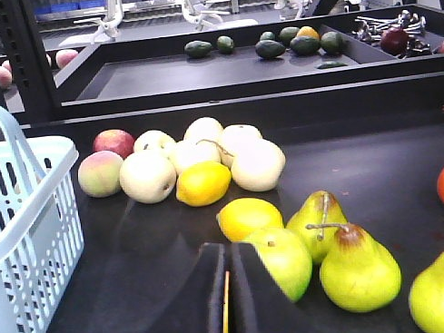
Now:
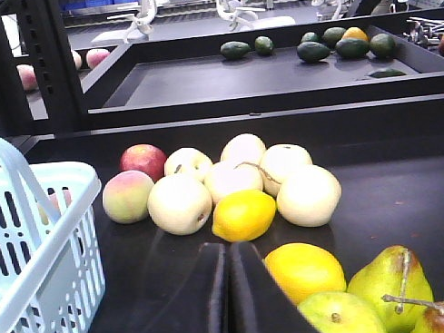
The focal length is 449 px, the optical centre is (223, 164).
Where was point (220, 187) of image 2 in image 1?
[182, 161]
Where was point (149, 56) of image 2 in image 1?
[117, 56]
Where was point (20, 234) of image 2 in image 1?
[7, 202]
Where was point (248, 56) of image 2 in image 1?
[211, 55]
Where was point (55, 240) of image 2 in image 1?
[44, 190]
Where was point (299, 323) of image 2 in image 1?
on the gripper
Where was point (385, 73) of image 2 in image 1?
[330, 65]
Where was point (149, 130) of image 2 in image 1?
[118, 117]
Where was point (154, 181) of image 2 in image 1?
[124, 158]
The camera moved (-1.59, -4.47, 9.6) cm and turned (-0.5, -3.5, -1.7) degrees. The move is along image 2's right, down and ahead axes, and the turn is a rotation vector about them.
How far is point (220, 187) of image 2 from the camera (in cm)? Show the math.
Match in image 1: (182, 161)
Lens distortion: small
With the camera's turn undone = (182, 161) rotated by (0.5, 3.5, 1.7) degrees = (210, 156)
Disparity in y = 156 - 187 = -31 px
Pixels from centre = 156 - 164 = -8 px
Depth = (focal length * move down - pixels from centre * move ahead) / disparity = (449 * (-4.47) - (-8) * 9.6) / (-31) = (-2007.03 - (-76.8)) / (-31) = -1930.23 / (-31) = 62.3 cm
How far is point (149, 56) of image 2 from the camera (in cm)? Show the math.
Match in image 1: (117, 56)
Lens distortion: small
With the camera's turn undone = (117, 56) rotated by (0.5, 3.5, 1.7) degrees = (149, 51)
Disparity in y = 51 - 56 = -5 px, too small to triangulate
Depth ~ 157.5 cm
